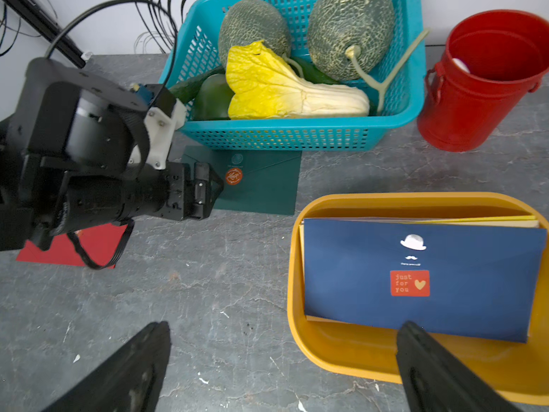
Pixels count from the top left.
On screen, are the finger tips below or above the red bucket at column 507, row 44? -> The finger tips appear below the red bucket at column 507, row 44 in the frame.
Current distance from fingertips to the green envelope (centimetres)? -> 30.6 cm.
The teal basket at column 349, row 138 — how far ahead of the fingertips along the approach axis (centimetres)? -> The teal basket: 25.0 cm.
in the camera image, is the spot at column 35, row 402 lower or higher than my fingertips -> In the camera image, the spot at column 35, row 402 appears lower than the fingertips.
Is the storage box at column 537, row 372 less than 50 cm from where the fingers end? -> Yep
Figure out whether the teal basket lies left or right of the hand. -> I'd say right.
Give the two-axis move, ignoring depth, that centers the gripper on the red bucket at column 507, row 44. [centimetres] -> Shift it 25.4 cm right and 11.3 cm up.
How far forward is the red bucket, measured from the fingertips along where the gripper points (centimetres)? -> Looks like 25.4 cm.
